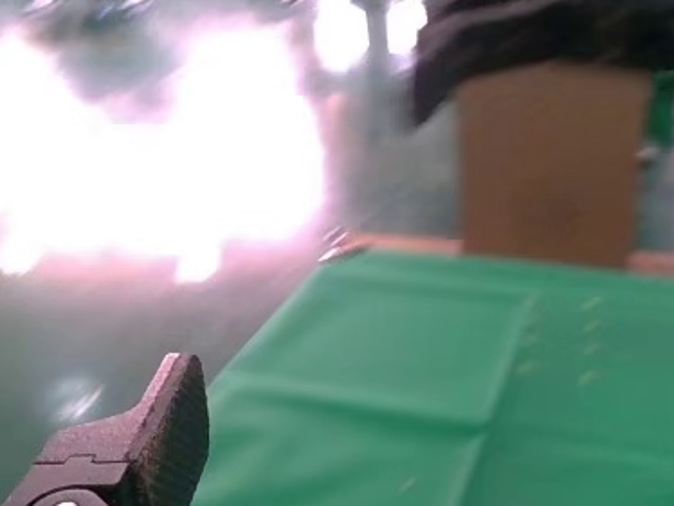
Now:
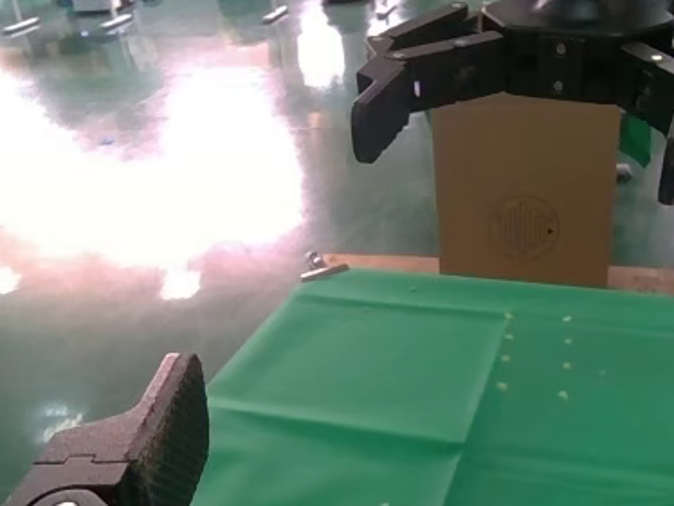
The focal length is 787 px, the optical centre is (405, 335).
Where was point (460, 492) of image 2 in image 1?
[481, 473]
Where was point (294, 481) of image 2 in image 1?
[315, 459]
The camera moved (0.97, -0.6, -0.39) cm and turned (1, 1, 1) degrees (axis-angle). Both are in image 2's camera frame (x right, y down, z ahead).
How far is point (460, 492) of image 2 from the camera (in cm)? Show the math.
In image 1: (481, 473)
Lens distortion: small
With the camera's turn undone = (481, 473) rotated by (-1, -1, -1) degrees = (470, 486)
Shift in x = 470 - 460 = 10 px
Pixels from centre = 470 - 405 = 65 px
Depth = (focal length · move right - pixels from centre · move ahead) / shift = (787 · 0.97 - 65 · (-0.39)) / 10 = (763.39 - (-25.35)) / 10 = 788.74 / 10 = 78.9 cm
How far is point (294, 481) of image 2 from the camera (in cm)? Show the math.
In image 1: (315, 459)
Lens distortion: small
With the camera's turn undone = (315, 459) rotated by (-1, -1, -1) degrees = (303, 475)
Shift in x = 303 - 294 = 9 px, too small to triangulate
Depth ≈ 78.0 cm
